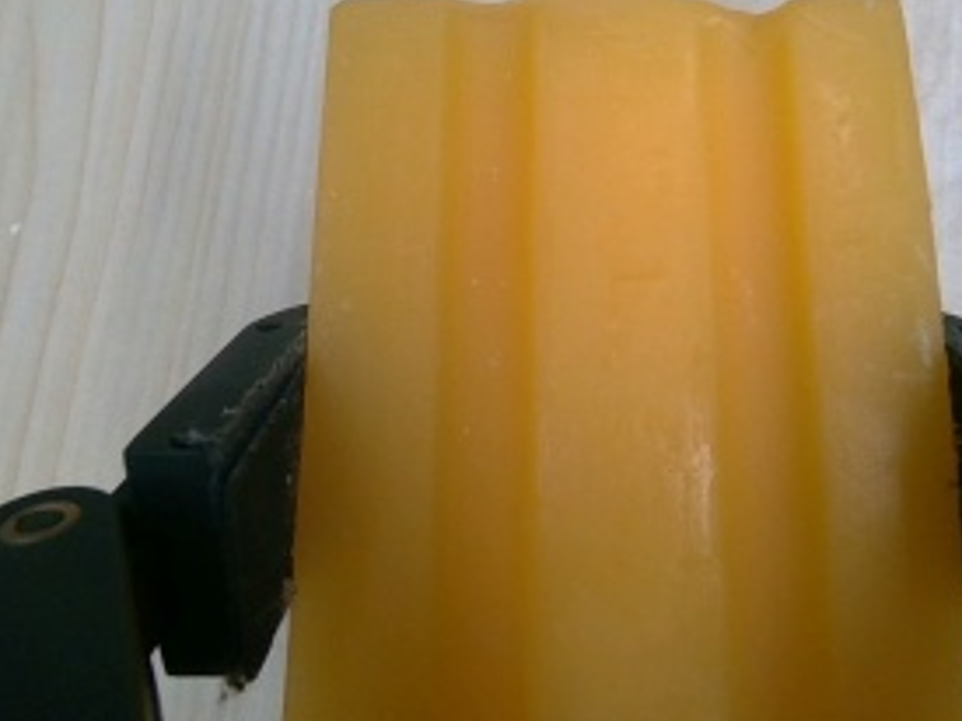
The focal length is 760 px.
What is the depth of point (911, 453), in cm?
7.7
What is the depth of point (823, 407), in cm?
7.7
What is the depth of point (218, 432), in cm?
6.6
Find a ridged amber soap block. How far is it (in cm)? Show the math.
Position in the image: (627, 526)
Edge pixels: (309, 356), (942, 356)
Size in pixels = 942 - 309 = 633 px
Physical size ≈ 6.6 cm
Depth = focal length · physical size / size in pixels = 760 · 6.6 / 633 = 7.9 cm
